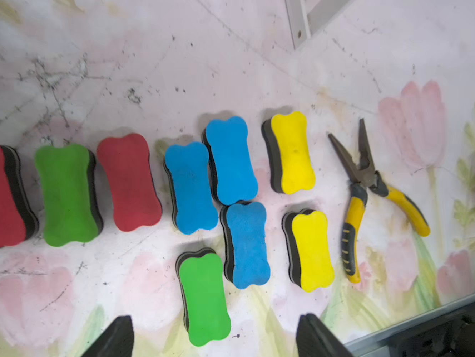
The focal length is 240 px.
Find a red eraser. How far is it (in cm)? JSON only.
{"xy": [123, 154], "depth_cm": 19.0}
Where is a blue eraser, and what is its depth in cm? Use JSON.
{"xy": [194, 213], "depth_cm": 20.4}
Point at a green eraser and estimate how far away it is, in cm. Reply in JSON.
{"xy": [66, 165], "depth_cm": 17.9}
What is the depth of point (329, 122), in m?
0.259
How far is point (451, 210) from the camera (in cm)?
30.3
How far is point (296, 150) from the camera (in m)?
0.226
